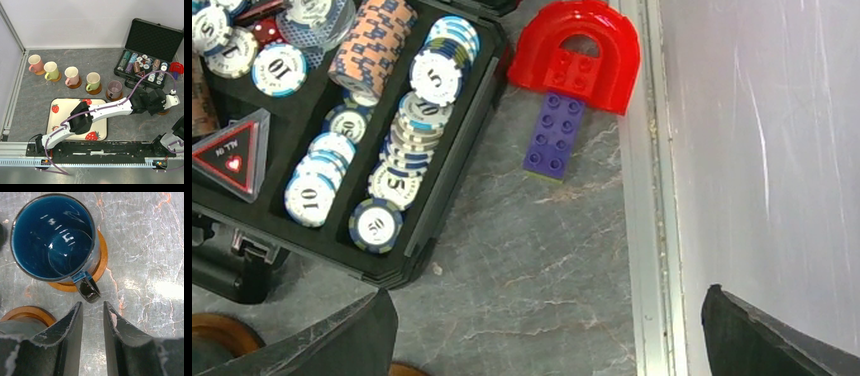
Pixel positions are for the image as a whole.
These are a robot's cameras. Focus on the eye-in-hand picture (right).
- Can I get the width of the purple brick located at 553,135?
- ~3 centimeters
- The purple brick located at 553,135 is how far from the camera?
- ~42 centimeters
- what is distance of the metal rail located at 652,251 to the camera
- ~43 centimeters
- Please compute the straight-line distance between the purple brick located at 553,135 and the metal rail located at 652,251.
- ~12 centimeters
